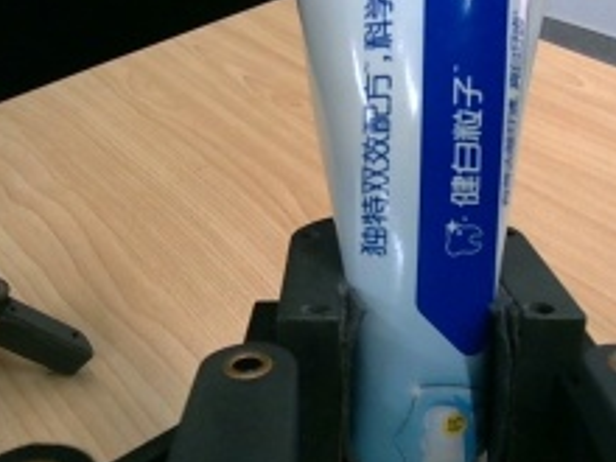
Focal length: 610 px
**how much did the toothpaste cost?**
i can't tell its price from the photo.

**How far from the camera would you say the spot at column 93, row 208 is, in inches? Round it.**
14 in

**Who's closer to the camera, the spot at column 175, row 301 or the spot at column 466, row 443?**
the spot at column 466, row 443

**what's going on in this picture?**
a black gripper is holding a white and blue toothpaste tube with chinese writing on it, above a light wooden table.

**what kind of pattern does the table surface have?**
light wood grain

